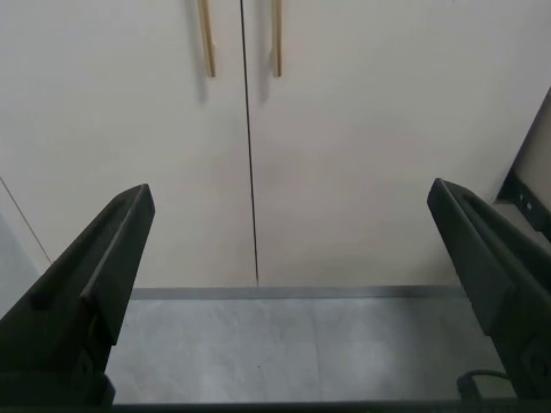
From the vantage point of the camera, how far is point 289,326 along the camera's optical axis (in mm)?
786

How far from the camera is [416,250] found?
0.697 m

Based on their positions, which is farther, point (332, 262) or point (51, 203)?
point (332, 262)

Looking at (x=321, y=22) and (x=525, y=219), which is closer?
(x=321, y=22)

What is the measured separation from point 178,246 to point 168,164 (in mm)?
173

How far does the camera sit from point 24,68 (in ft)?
1.470

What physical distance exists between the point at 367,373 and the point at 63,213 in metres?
0.613

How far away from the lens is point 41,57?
1.447ft

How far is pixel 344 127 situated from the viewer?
20.64 inches

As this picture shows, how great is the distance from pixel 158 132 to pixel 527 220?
0.567 m

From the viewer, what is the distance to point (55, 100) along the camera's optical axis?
475mm

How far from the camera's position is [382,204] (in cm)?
62.0

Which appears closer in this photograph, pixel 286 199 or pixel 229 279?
pixel 286 199

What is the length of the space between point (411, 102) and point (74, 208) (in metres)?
0.532

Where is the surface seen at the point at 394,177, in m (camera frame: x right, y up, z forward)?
(0.182, 0.046, 0.584)

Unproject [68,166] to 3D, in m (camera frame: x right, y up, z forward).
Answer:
(-0.306, 0.059, 0.542)

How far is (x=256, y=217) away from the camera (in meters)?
0.625

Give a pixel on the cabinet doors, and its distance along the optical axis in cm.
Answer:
[359, 137], 53.5 cm
